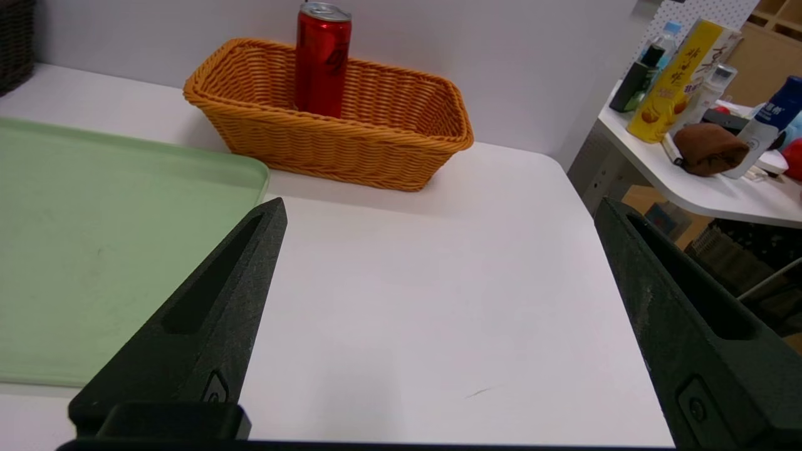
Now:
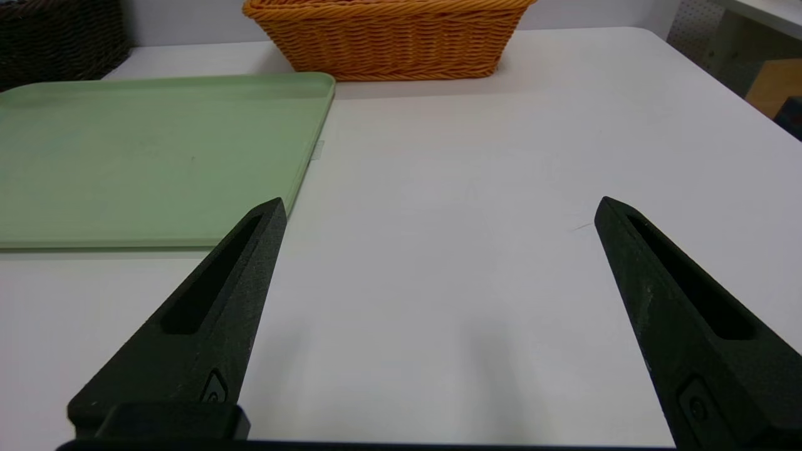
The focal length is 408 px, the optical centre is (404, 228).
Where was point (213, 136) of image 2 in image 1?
[129, 222]
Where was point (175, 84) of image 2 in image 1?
[89, 137]
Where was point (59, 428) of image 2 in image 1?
out of view
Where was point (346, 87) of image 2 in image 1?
[279, 177]
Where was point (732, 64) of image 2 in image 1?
[616, 184]
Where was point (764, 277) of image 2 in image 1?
out of view
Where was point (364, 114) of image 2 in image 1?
[295, 219]
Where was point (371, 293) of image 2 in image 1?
out of view
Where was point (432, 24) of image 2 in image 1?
[374, 146]
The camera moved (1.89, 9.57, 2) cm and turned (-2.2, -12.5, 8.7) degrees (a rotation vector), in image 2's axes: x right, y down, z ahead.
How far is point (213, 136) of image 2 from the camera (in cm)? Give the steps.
Match in image 1: (129, 222)
Lens distortion: small
Corrected for the turn = (129, 222) rotated by (2.2, 12.5, -8.7) degrees = (244, 239)
Disparity in y = 239 − 136 = 103 px
Pixels from centre = 239 − 228 = 11 px
Depth = (focal length × move down − pixels from centre × move ahead) / disparity = (408 × 9.57 − 11 × 2) / 103 = (3904.56 − 22) / 103 = 3882.56 / 103 = 37.7 cm
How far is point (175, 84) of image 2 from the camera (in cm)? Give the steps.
Match in image 1: (89, 137)
Lens distortion: small
Corrected for the turn = (89, 137) rotated by (2.2, 12.5, -8.7) degrees = (201, 170)
Disparity in y = 170 − 84 = 86 px
Pixels from centre = 170 − 228 = -58 px
Depth = (focal length × move down − pixels from centre × move ahead) / disparity = (408 × 9.57 − (-58) × 2) / 86 = (3904.56 − (-116)) / 86 = 4020.56 / 86 = 46.8 cm
